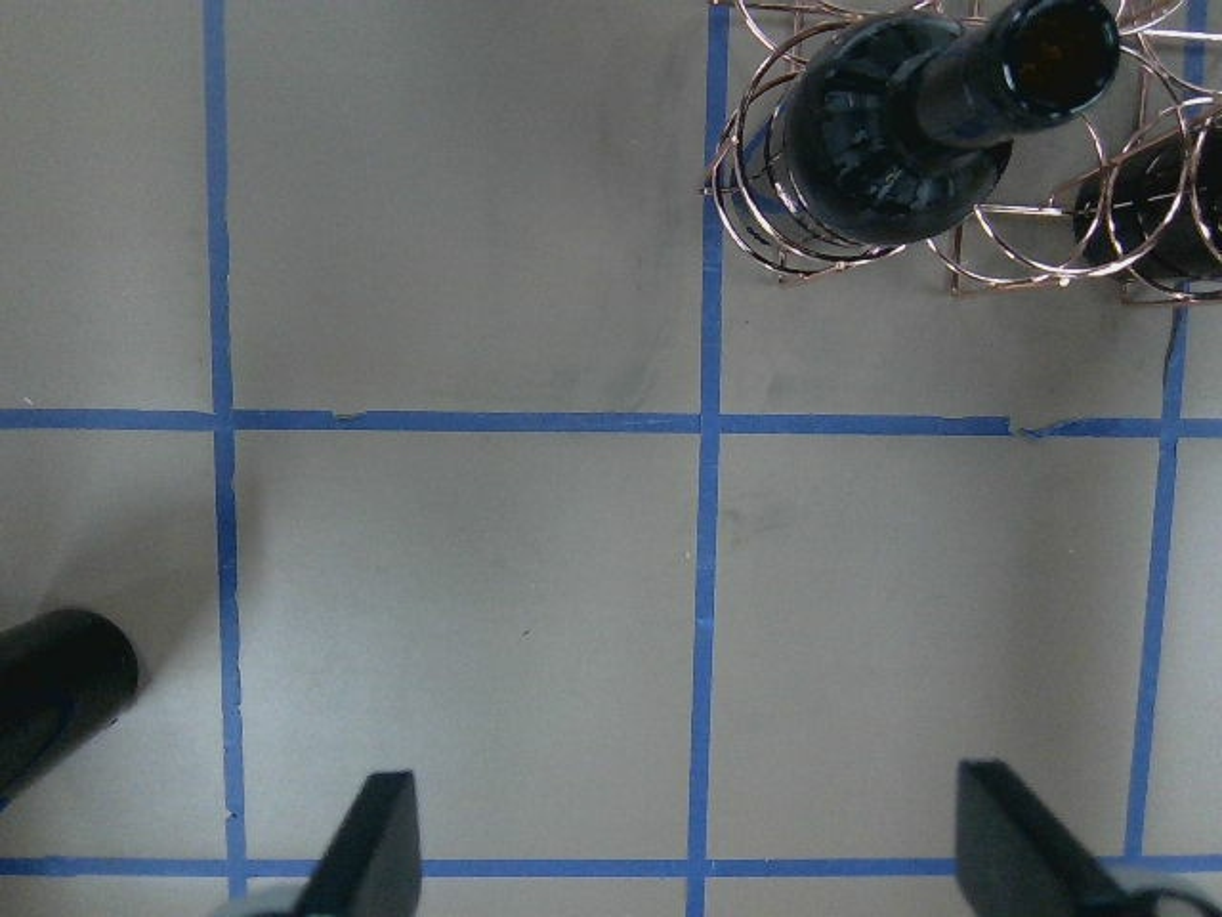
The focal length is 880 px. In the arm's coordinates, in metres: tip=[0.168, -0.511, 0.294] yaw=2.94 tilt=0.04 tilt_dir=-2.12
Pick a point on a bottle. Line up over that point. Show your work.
Bottle: at (884, 144)
Going straight down, the gripper lands at: (632, 543)
Gap right in the image ≈ 0.071 m
Gap up in the image ≈ 0.144 m
Image right, in the arm's axes = (cos(yaw), sin(yaw)) = (cos(2.94), sin(2.94)) = (-0.980, 0.200)
Image up, in the arm's axes = (-sin(yaw), cos(yaw)) = (-0.200, -0.980)
Move = gap right × image right + gap up × image up = 0.071 × (-0.980, 0.200) + 0.144 × (-0.200, -0.980) = (-0.098, -0.127) m
New position = tip + move = (0.168, -0.511) + (-0.098, -0.127) = (0.070, -0.638) m
Distance to move = √((-0.098)² + (-0.127)²) = 0.160 m
Lined up already (within 0.02 m)? 0.160 ≥ 0.02, so no
